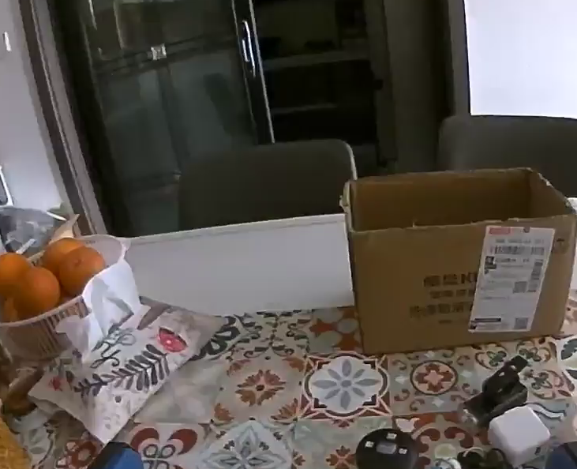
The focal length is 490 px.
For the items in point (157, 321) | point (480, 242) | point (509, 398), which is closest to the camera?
point (509, 398)

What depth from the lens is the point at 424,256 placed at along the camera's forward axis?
1.487 ft

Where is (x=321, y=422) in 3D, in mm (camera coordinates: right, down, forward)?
(30, 181, 445)

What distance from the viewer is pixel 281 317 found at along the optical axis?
61.7 cm

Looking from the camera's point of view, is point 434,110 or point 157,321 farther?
point 434,110

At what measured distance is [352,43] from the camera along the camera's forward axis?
1.870 m

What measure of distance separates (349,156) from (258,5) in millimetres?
1218

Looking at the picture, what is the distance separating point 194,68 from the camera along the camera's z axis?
1722 millimetres

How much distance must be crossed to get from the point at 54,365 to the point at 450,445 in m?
0.435

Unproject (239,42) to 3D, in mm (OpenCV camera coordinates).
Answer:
(-186, -692, 1647)

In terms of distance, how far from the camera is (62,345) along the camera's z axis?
0.509 metres

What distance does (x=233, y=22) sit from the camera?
1629 mm

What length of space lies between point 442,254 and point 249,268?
0.369 meters

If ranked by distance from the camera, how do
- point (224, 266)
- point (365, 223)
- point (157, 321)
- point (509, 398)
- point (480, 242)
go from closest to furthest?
point (509, 398) → point (480, 242) → point (157, 321) → point (365, 223) → point (224, 266)

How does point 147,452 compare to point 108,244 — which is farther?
point 108,244

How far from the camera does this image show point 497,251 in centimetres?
44.2

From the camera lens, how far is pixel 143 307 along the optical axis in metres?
0.560

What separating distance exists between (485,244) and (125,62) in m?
1.680

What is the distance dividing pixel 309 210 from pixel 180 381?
477 millimetres

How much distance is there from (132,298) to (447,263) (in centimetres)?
35.3

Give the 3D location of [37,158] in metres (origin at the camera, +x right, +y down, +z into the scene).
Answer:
(-1.049, -0.348, 1.827)

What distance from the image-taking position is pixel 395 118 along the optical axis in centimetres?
181.8

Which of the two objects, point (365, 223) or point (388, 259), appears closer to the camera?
point (388, 259)
